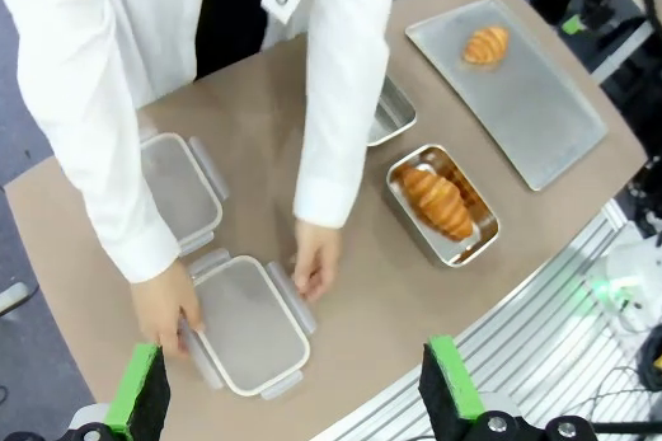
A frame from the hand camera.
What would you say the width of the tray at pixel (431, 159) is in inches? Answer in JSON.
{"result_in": 7.4}
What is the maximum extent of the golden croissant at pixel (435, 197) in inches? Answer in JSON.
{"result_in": 5.8}
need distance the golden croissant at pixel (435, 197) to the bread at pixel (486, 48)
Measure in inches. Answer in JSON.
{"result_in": 14.7}
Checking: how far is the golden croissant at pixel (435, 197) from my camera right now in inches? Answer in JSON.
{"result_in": 27.5}
